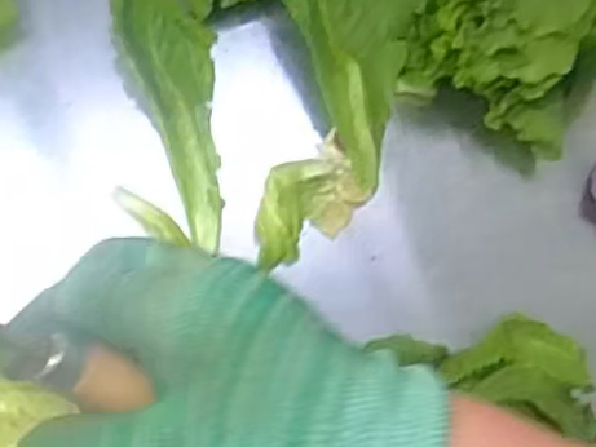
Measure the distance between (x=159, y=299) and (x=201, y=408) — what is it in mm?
33

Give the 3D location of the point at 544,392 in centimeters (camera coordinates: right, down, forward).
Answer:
(12.7, 8.8, 44.8)

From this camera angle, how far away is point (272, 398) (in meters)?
0.225

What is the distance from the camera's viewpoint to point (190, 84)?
0.471 meters

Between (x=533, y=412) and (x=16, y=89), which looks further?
(x=16, y=89)

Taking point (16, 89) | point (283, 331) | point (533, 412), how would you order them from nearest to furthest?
point (283, 331)
point (533, 412)
point (16, 89)

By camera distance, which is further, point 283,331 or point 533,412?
point 533,412

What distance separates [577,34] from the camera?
1.542ft

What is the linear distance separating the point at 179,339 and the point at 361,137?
27.1 cm

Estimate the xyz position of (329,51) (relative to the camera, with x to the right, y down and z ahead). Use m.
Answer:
(0.016, -0.093, 0.481)

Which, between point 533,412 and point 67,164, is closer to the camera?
point 533,412

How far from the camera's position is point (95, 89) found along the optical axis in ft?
1.637

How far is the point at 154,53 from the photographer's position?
0.471 meters

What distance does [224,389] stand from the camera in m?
0.225

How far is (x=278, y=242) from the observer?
0.464m

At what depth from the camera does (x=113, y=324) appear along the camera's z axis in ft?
0.768

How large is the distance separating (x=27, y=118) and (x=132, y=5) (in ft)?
0.292

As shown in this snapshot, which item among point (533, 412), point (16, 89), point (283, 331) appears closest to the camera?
point (283, 331)

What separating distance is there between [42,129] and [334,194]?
0.175m

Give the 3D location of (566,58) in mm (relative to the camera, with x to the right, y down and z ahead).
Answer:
(133, -81, 455)

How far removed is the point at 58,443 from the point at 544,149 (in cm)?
34.7

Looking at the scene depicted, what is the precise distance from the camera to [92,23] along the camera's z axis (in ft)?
1.622

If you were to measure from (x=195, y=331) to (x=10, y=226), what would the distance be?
1.007 ft
